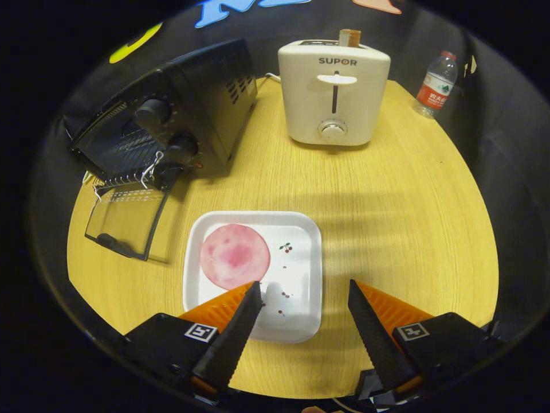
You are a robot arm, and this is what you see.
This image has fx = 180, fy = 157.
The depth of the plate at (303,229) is 19 cm.
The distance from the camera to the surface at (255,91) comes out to 31 cm.
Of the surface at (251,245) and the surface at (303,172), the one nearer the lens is the surface at (251,245).
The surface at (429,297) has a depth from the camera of 12 cm.
